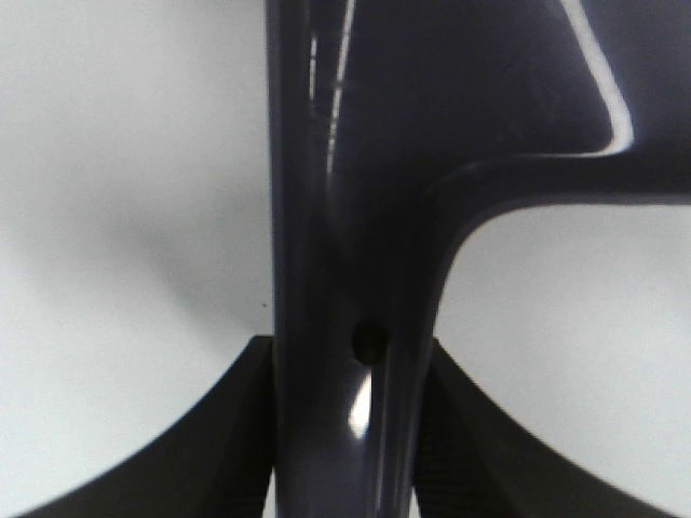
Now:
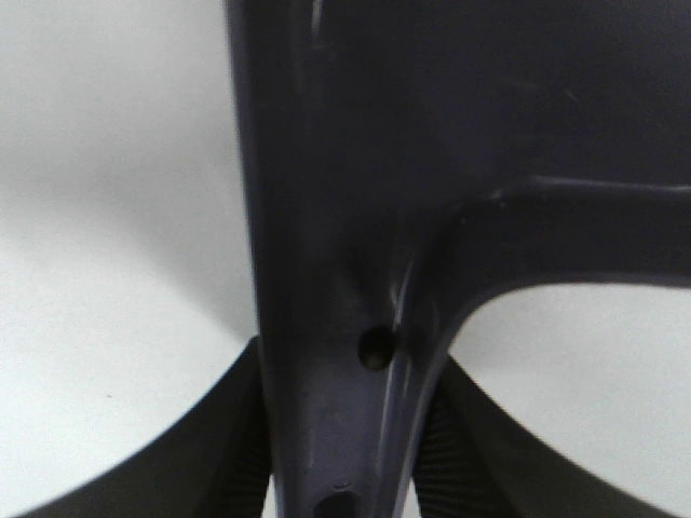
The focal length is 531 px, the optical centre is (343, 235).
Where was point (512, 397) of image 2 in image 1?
[643, 346]
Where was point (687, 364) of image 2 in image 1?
out of view
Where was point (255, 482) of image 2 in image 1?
on the gripper
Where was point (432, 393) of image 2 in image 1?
on the gripper
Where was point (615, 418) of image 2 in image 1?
out of view
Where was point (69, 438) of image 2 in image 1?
[168, 389]
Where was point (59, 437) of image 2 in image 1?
[157, 387]
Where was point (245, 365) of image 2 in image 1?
on the gripper
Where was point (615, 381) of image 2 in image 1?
out of view
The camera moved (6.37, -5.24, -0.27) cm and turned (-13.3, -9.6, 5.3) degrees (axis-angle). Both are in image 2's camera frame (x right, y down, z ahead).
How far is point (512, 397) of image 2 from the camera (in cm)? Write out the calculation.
Match in image 1: (643, 346)
Lens distortion: small
Corrected for the turn = (643, 346) rotated by (13.3, 9.6, -5.3) degrees = (772, 191)
Parallax in x = 772 - 512 = 260 px
Pixels from centre = 772 - 343 = 429 px
Depth = (focal length × move right - pixels from centre × move ahead) / parallax = (531 × 6.37 - 429 × (-0.27)) / 260 = (3382.47 - (-115.83)) / 260 = 3498.3 / 260 = 13.5 cm
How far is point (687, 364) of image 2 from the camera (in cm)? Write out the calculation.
Match in image 1: out of view, so can't triangulate
Depth by eye ≈ 12.3 cm
